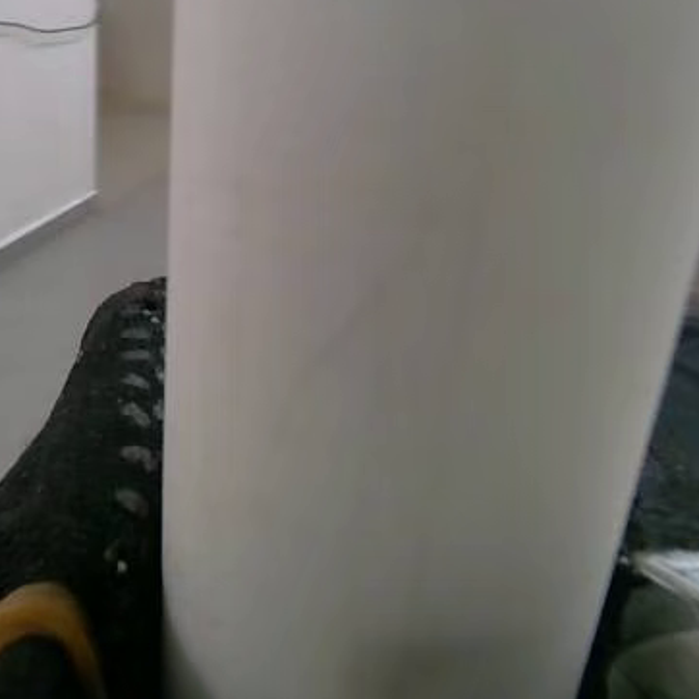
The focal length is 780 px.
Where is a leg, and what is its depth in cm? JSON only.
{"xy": [456, 261], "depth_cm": 5.7}
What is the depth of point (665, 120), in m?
0.055
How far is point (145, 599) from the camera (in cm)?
6.1
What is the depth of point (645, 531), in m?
0.065
